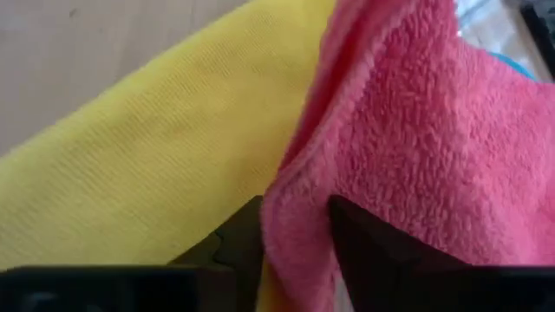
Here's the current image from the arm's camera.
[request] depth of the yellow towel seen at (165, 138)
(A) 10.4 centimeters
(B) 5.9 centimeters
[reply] (A)
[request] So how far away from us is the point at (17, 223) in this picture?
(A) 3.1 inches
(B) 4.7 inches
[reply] (A)
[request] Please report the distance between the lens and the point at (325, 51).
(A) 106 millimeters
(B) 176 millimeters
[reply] (A)
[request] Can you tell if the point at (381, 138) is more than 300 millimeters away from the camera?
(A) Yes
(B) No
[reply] (B)
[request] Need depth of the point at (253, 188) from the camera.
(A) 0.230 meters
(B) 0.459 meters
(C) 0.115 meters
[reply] (C)
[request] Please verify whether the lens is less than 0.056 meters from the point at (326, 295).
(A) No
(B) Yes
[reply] (A)
